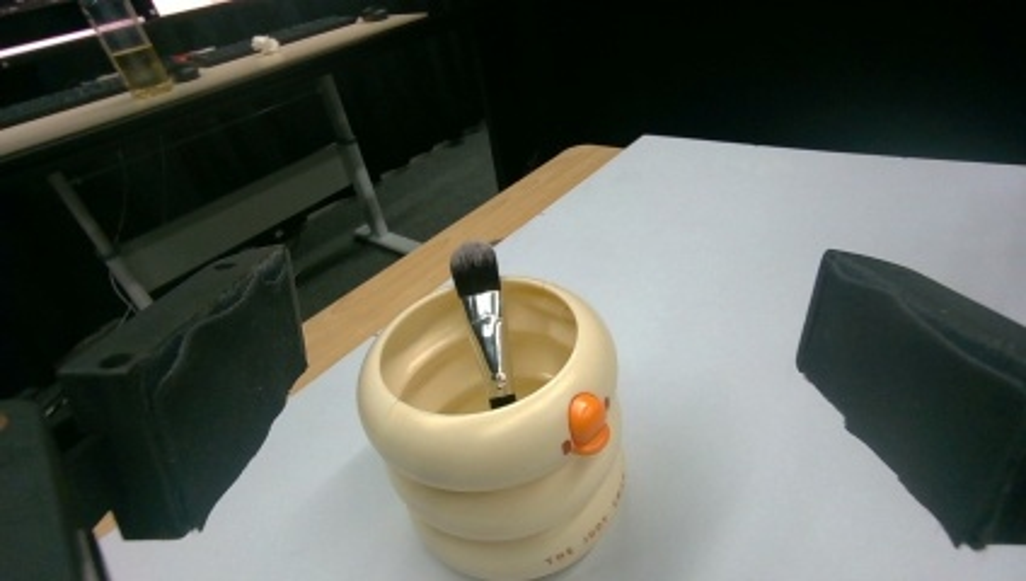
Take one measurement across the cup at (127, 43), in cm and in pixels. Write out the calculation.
True span ≈ 7.7 cm
Edge pixels: (107, 55), (145, 34)
Apparent span = √((145 − 107)² + (55 − 34)²) = 43 px
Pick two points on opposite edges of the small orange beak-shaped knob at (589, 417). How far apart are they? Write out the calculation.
True span ≈ 2.1 cm
Edge pixels: (589, 393), (589, 453)
Apparent span = 453 − 393 = 60 px
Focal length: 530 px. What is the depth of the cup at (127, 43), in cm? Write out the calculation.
Distance = focal length × true span / apparent span = 530 × 7.7 / 43 = 94.9 cm
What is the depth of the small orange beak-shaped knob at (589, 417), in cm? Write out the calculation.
Distance = focal length × true span / apparent span = 530 × 2.1 / 60 = 18.6 cm
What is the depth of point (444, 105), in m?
2.566
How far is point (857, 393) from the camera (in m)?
0.077
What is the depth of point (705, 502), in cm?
23.9
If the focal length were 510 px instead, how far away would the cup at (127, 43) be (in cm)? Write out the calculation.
Distance = focal length × true span / apparent span = 510 × 7.7 / 43 = 91.3 cm
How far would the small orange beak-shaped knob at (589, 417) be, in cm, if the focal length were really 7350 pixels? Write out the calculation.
Distance = focal length × true span / apparent span = 7350 × 2.1 / 60 = 257.2 cm
